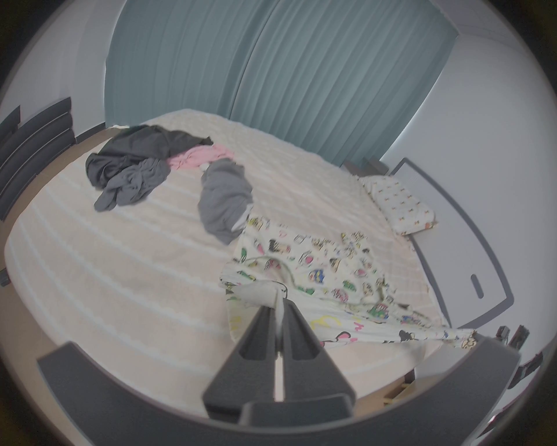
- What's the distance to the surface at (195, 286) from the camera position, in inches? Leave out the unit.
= 10.1
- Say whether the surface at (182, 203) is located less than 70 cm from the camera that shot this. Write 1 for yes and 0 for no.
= 1
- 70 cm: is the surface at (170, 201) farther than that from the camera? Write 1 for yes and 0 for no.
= 0
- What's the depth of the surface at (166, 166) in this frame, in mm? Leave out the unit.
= 398
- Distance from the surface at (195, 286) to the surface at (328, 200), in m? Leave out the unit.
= 0.649
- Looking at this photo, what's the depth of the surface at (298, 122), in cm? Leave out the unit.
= 126.5
